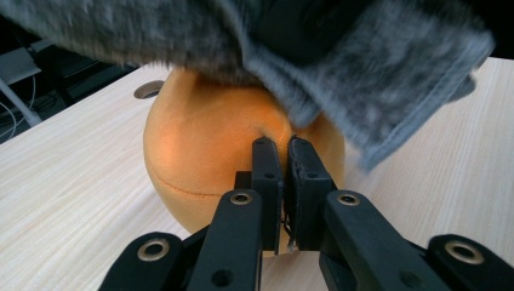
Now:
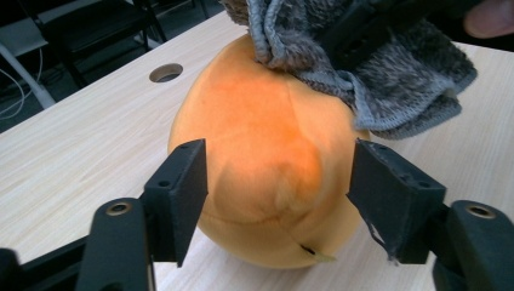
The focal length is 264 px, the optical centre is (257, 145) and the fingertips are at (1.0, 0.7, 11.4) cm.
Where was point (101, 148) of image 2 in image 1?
[82, 163]
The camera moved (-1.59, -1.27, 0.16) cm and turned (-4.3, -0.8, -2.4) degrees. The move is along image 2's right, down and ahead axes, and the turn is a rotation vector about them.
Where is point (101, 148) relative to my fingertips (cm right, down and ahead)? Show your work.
Same point in image 1: (82, 163)
Lens distortion: small
Corrected for the turn = (82, 163) rotated by (4.3, 0.8, 2.4) degrees = (87, 136)
Parallax in x = 87 - 101 = -14 px
Pixels from centre = 87 - 257 = -170 px
Depth = (focal length * move right - pixels from centre * move ahead) / parallax = (264 * (-1.59) - (-170) * 0.16) / (-14) = (-419.76 - (-27.2)) / (-14) = -392.56 / (-14) = 28.0 cm
Right of the camera ~ -16.7 cm
Down from the camera ~ 0.3 cm
From the fingertips = (right, down, depth) - fingertips = (-16.7, 0.3, 28.0) - (1.0, 0.7, 11.4) = (-17.7, -0.4, 16.6) cm
Between the fingers? no
